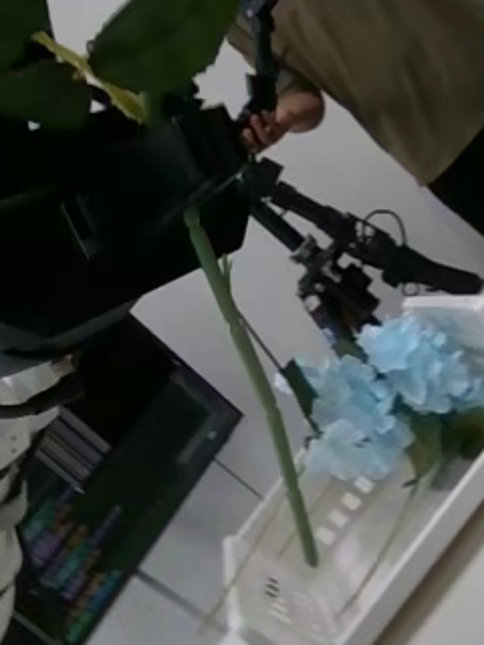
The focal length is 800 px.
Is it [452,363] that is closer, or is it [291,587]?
[452,363]

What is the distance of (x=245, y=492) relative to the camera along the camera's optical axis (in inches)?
97.19

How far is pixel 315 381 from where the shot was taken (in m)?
0.797

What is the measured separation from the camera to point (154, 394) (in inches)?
89.07

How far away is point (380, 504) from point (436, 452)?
0.156m

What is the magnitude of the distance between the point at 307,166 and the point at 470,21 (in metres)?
1.068

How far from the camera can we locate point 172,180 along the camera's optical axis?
9.47 inches

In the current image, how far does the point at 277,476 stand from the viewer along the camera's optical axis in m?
2.472

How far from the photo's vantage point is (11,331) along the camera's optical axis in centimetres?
26.2

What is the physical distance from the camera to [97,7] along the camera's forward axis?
237.8 centimetres

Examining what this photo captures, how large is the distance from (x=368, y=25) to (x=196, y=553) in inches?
65.18

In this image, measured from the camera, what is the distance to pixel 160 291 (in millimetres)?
2443

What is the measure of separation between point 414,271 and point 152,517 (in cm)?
124.7

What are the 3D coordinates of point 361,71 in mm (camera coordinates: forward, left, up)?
(1504, -225, 468)

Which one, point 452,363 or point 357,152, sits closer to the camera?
point 452,363

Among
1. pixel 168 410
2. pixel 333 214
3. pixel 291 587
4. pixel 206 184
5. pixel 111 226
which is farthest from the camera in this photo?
pixel 168 410

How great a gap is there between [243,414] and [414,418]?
169.7 cm

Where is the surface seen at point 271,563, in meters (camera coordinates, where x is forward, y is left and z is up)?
(0.899, -0.034, -0.278)

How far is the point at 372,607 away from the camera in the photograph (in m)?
0.660

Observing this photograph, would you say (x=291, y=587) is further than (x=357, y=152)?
No

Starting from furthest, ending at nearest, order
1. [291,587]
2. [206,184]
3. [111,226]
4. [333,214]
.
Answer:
[333,214] > [291,587] > [111,226] > [206,184]

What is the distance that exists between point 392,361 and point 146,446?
4.978 ft

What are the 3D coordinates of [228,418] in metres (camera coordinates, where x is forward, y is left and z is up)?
(2.350, 0.038, -0.287)
